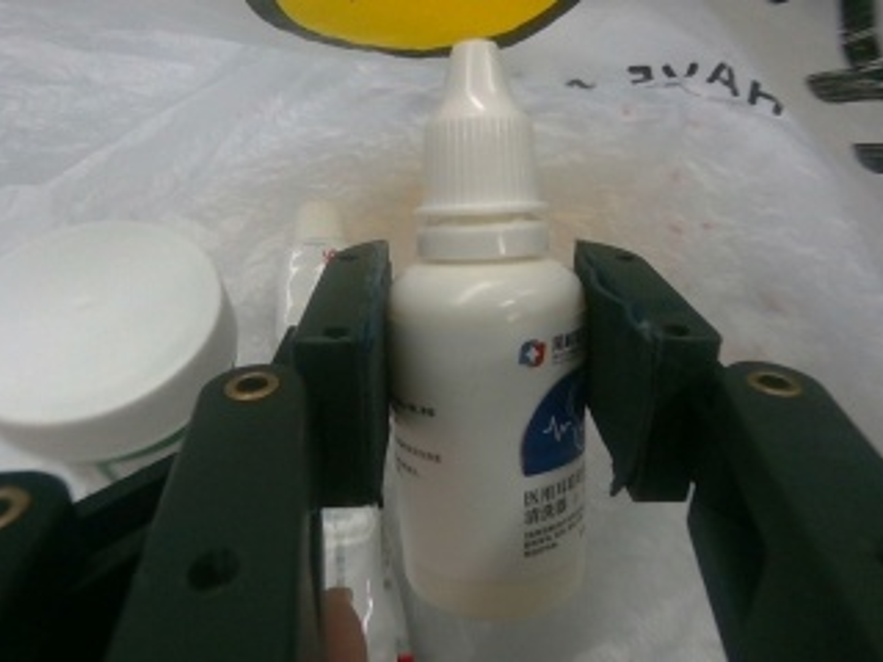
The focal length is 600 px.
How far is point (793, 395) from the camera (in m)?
0.073
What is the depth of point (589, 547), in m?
0.129
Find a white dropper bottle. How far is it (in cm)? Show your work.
Pixel: (487, 426)
Edges: (483, 42), (491, 616)
Span in the image = sqrt((491 - 483)^2 + (616 - 42)^2) = 574 px
Physical span: about 9.9 cm
Depth = focal length * physical span / span in the image = 600 * 9.9 / 574 = 10.3 cm
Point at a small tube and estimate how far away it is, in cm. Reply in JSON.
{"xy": [315, 235], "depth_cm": 15.5}
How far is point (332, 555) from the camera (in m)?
0.113
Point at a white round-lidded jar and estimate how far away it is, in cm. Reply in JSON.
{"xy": [86, 337], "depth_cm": 8.9}
